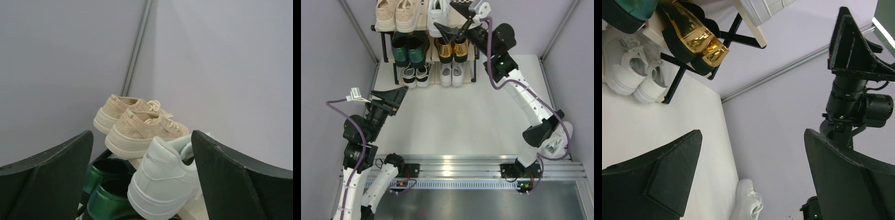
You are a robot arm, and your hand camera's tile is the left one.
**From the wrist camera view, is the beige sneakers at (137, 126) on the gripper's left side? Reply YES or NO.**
YES

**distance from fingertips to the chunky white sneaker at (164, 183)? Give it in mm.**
112 millimeters

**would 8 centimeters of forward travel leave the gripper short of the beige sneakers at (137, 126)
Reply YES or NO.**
YES

